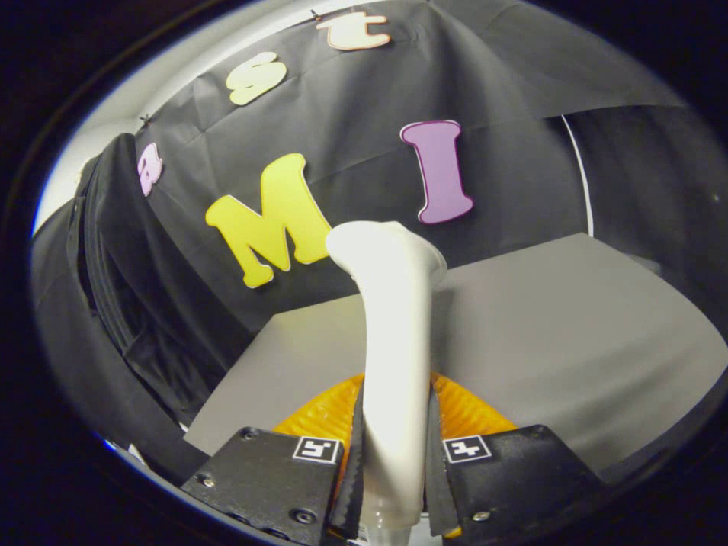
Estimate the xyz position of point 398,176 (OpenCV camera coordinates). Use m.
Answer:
(0.077, -0.270, 0.552)

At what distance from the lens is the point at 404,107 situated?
45.8cm

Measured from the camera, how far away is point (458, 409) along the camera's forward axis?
89mm

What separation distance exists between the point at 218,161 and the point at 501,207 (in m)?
0.815

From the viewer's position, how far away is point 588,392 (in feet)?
0.266

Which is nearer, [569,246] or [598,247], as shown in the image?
[598,247]

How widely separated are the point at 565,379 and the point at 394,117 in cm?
63.6

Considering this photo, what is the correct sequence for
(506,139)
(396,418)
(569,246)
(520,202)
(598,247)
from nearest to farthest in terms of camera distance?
(396,418), (598,247), (569,246), (506,139), (520,202)

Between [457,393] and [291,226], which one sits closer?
[457,393]

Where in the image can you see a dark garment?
[112,288]

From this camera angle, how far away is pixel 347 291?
0.667m

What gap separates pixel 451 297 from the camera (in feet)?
0.848

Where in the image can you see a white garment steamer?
[394, 334]

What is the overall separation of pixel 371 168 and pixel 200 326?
515mm

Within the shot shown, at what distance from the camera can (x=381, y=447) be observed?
8.2cm

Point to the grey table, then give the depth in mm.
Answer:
(558, 334), 138 mm

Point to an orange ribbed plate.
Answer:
(326, 414)

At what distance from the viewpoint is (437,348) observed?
193mm

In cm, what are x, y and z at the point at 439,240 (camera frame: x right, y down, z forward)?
(20.0, -10.1, 63.3)

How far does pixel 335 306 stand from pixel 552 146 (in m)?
0.627

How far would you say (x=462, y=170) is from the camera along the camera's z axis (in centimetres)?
55.2
